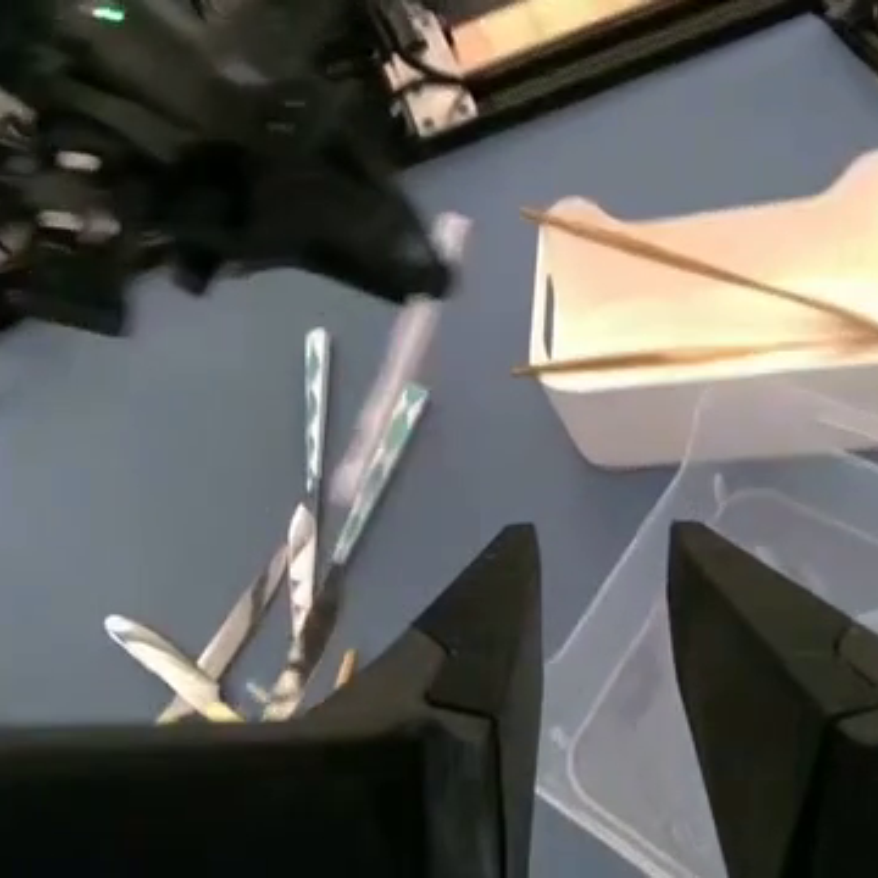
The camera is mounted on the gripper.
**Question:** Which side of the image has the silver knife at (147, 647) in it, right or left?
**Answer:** Left

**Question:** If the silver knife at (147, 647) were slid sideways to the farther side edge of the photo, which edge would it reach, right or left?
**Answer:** Right

